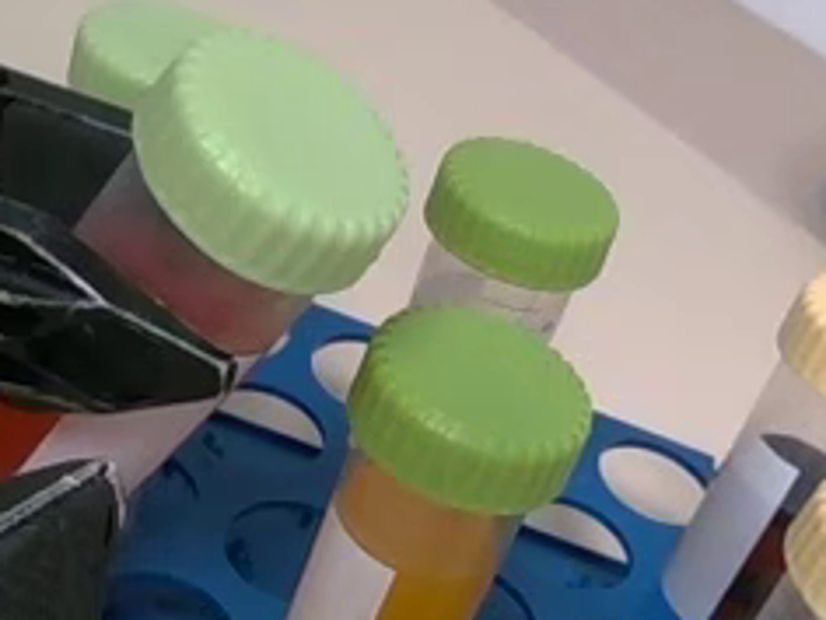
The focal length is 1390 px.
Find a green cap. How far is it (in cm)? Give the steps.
Position in the image: (470, 411)
Edges: (366, 363), (580, 458)
Size in the image = sqrt((580 - 366)^2 + (458 - 363)^2) = 234 px
Physical size: about 3.3 cm
Depth = focal length * physical size / size in the image = 1390 * 3.3 / 234 = 19.6 cm
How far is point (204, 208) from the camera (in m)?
0.17
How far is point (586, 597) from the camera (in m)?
0.28
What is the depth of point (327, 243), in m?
0.17
